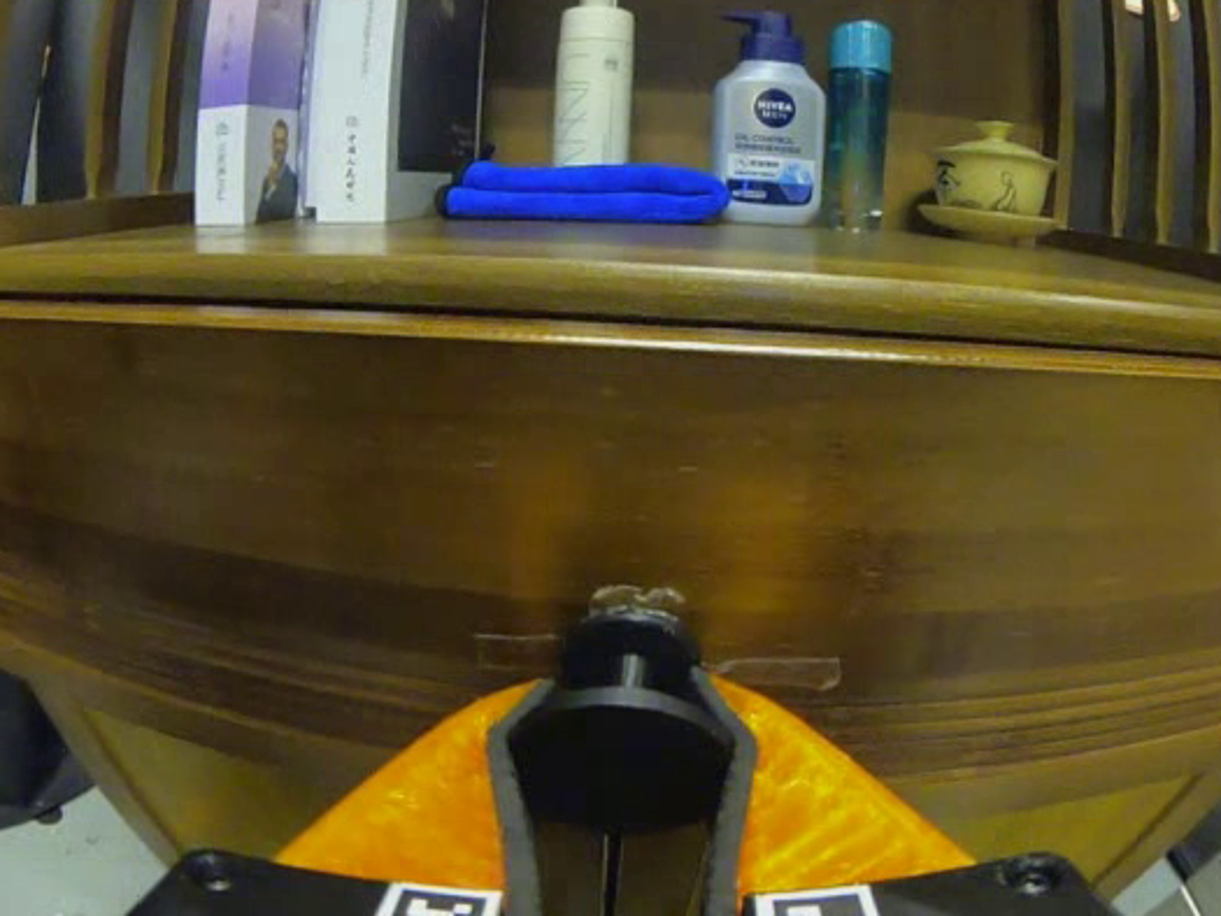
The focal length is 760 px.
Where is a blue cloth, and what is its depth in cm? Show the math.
Pixel: (503, 191)
Endpoints: (447, 189), (726, 196)
Size in pixels = √((726 - 447)² + (196 - 189)²) = 279 px
Real size ≈ 13.1 cm
Distance from the camera = focal length · real size / size in pixels = 760 · 13.1 / 279 = 35.7 cm
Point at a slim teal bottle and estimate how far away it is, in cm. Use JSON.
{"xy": [857, 40], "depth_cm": 36.5}
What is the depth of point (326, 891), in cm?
6.5
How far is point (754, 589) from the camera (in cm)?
15.6
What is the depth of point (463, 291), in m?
0.150
